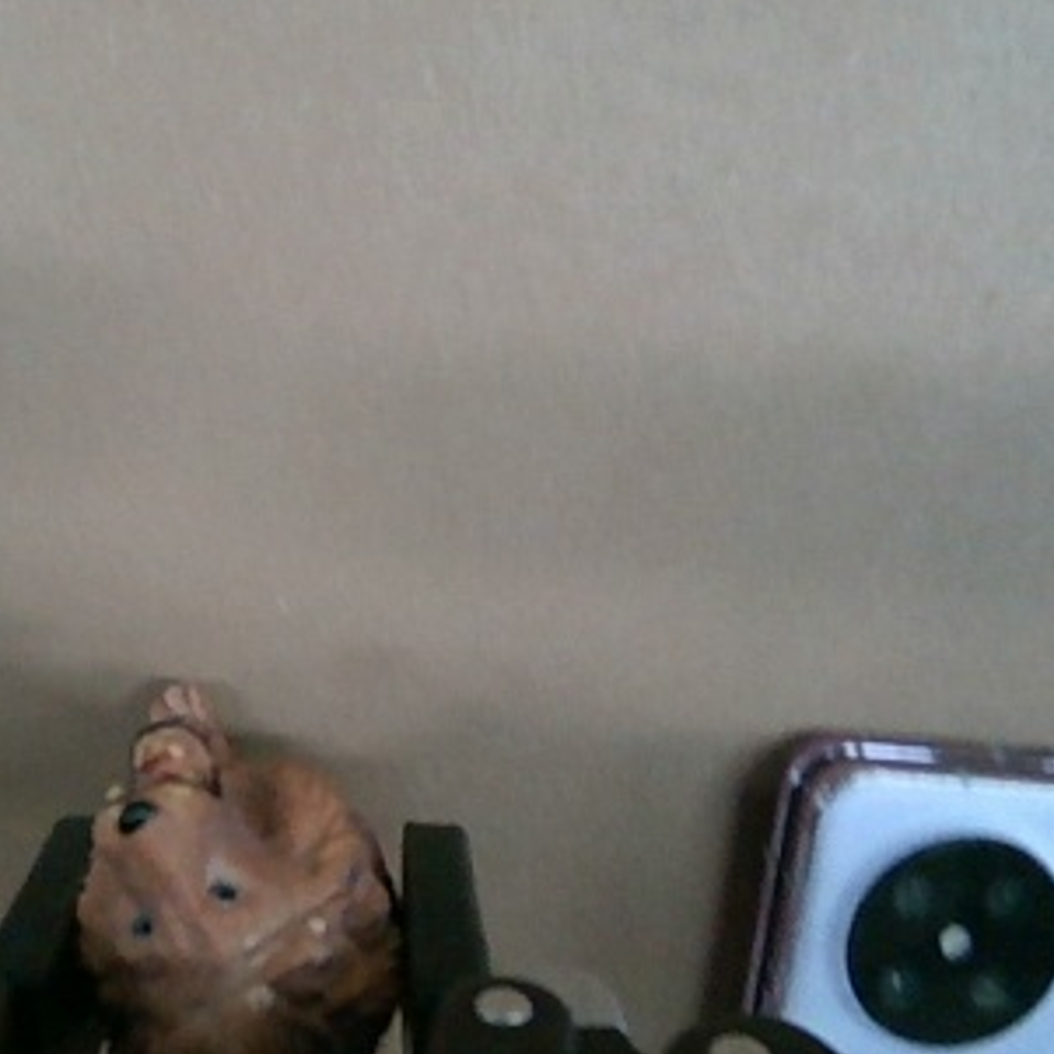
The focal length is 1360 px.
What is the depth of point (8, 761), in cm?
18.8
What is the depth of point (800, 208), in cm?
18.3
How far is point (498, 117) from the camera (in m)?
0.179
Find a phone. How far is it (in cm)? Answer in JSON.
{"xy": [1034, 982], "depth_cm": 18.3}
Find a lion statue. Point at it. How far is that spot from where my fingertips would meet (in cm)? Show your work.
Where the fingertips would meet: at (258, 966), depth ~ 16.4 cm
Lion statue: at (232, 922), depth ~ 12.1 cm
Forward = object depth - fingertip depth = 12.1 - 16.4 = -4.3 cm
Right of the fingertips ~ 0.0 cm
Down from the fingertips ~ -2.0 cm
Total distance = sqrt(forward**2 + right**2 + down**2) = sqrt((-4.3)**2 + 0.0**2 + (-2.0)**2) = 4.7 cm
